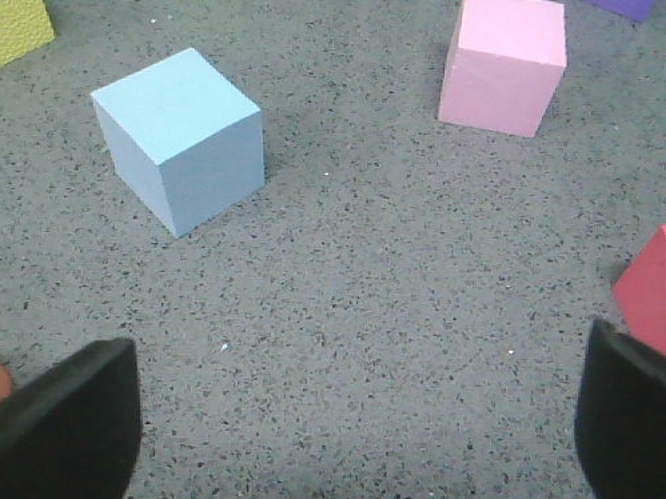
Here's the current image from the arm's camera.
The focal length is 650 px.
* **point x=422, y=230 vs point x=357, y=459 farther:** point x=422, y=230
* **point x=259, y=440 vs point x=94, y=392 farther:** point x=259, y=440
* **point x=146, y=26 vs point x=236, y=407 farther:** point x=146, y=26
* **point x=621, y=316 z distance from camera:** 13 inches
* **point-to-point distance point x=146, y=26–point x=236, y=407:** 11 inches
* **point x=357, y=459 / point x=422, y=230 distance:** 5 inches
